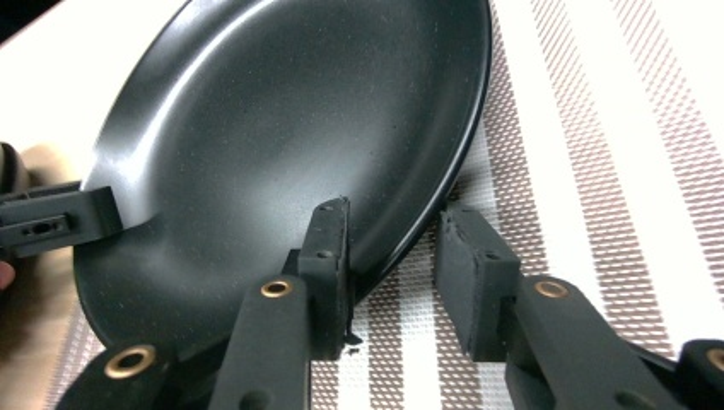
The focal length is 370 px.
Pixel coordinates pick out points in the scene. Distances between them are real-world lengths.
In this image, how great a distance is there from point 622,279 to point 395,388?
70 mm

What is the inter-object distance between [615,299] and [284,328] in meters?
0.086

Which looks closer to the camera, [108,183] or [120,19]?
[108,183]

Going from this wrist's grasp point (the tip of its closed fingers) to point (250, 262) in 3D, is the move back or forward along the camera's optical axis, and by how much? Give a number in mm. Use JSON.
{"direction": "forward", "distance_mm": 30}

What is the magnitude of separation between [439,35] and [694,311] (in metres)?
0.099

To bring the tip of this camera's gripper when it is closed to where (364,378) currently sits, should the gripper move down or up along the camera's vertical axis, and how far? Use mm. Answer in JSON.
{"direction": "down", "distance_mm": 49}

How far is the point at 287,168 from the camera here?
0.519ft

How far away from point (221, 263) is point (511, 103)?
12.8cm

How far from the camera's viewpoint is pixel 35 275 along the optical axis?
245mm

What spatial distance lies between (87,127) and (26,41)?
0.295 meters

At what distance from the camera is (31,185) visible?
0.298 meters

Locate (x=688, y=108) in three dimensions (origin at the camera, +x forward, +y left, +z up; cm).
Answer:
(10.2, -9.1, 2.7)

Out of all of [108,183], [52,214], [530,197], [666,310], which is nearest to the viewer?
[666,310]

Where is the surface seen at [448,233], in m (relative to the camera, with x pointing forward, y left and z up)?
(0.083, -0.019, -0.006)

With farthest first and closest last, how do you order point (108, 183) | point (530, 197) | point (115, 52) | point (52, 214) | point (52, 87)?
point (52, 87) → point (115, 52) → point (108, 183) → point (52, 214) → point (530, 197)

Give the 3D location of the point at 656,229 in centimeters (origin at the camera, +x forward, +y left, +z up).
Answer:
(9.6, -7.7, -0.7)

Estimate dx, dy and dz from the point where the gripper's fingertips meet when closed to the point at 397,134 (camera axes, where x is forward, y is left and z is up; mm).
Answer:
(10, -3, 30)

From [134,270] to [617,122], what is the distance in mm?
196

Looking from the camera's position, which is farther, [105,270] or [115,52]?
[115,52]

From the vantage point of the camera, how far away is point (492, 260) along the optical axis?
6.7 centimetres

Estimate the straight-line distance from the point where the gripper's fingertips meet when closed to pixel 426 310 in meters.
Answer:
0.029

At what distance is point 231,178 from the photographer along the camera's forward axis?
0.174 meters

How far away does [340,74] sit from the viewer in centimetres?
16.2

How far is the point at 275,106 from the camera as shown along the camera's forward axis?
0.176 metres

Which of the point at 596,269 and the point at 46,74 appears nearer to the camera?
the point at 596,269

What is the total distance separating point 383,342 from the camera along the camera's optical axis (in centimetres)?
11.9

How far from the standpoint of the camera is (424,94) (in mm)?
115
